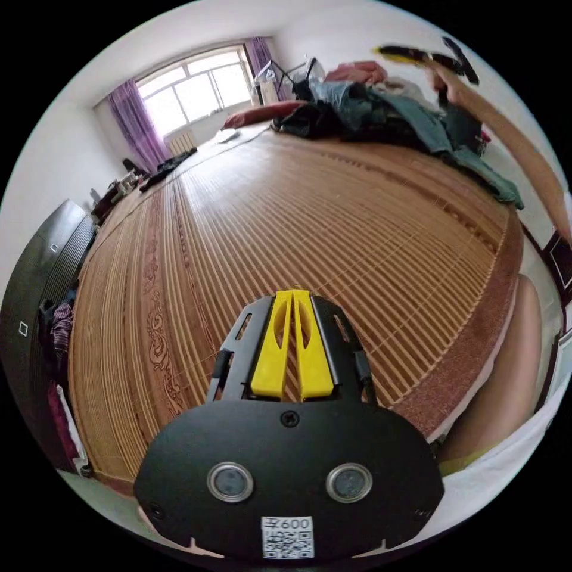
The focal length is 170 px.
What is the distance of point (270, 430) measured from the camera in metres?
0.043

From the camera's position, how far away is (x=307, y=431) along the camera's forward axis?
4.3 centimetres
